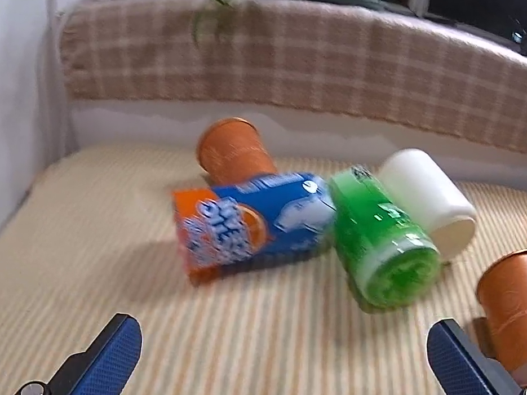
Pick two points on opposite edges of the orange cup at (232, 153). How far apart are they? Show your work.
Real size ≈ 6.5 cm
Opposite edges: (203, 169), (261, 139)
Size in the image = √((261 − 203)² + (169 − 139)²) = 65 px
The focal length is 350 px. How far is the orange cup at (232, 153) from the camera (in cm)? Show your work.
Distance from the camera = focal length × real size ÷ size in the image = 350 × 6.5 ÷ 65 = 35.0 cm
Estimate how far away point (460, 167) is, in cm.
43.8
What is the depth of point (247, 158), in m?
0.313
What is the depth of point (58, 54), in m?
0.358
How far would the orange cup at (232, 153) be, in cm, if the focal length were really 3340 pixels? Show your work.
Distance from the camera = focal length × real size ÷ size in the image = 3340 × 6.5 ÷ 65 = 334.0 cm
